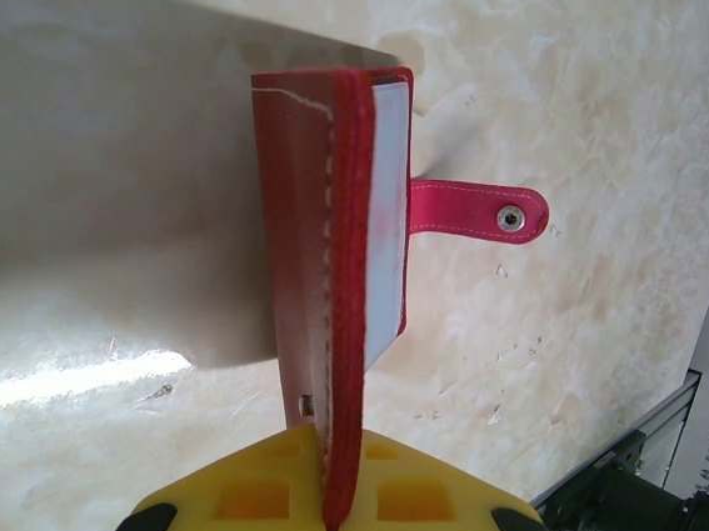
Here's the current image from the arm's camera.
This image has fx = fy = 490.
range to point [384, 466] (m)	0.074
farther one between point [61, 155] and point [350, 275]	point [61, 155]
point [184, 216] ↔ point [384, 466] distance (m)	0.092
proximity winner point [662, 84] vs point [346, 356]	point [346, 356]
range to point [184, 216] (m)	0.136
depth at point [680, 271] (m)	0.485
